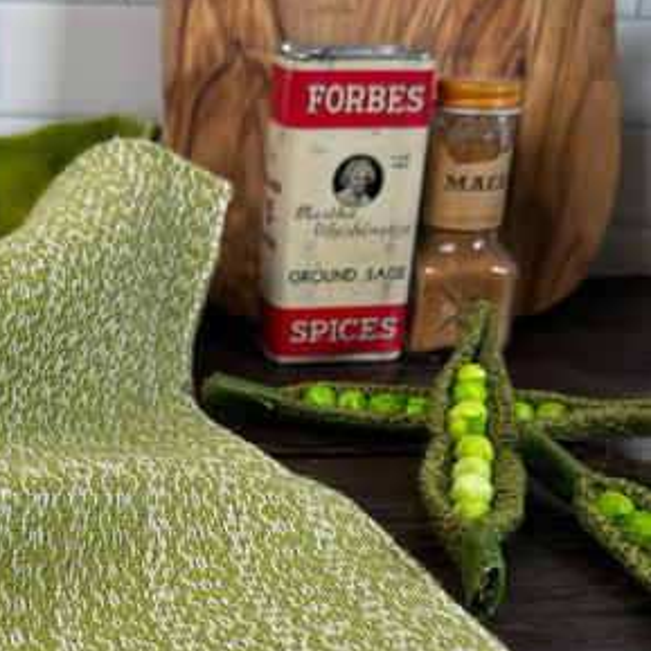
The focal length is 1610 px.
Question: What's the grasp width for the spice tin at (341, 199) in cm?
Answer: It measures about 4.3 centimeters.

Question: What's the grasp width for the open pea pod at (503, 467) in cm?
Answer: It measures about 2.4 centimeters.

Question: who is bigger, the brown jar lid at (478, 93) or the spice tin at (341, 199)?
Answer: I think the spice tin.

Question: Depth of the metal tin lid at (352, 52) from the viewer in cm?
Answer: Looks like 43.1 centimeters.

